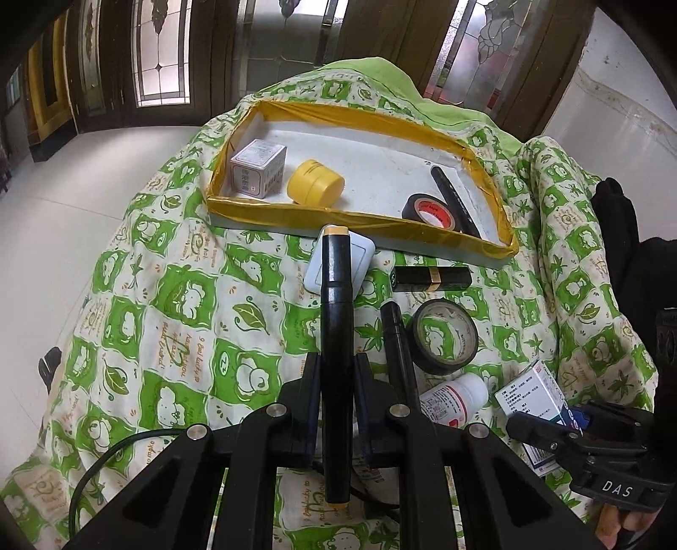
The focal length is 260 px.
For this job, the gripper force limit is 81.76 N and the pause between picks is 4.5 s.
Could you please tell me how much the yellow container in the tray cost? I'm sorry, but the photo doesn't show what it cost.
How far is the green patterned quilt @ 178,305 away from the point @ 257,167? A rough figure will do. 12 centimeters
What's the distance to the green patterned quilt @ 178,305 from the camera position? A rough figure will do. 15 centimeters
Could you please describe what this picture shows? A black gripper holds a dark, pen-like object over a green and white patterned cloth, with a yellow-edged white tray, rolls of tape, small boxes and other items lying on it.
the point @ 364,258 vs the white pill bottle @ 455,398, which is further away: the point @ 364,258
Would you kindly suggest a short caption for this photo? Gripper above assorted items on patterned cloth
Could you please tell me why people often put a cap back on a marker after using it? Putting the cap back on helps keep the ink from drying out.
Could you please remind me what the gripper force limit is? 81.76 N
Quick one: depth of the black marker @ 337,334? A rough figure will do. 11 centimeters
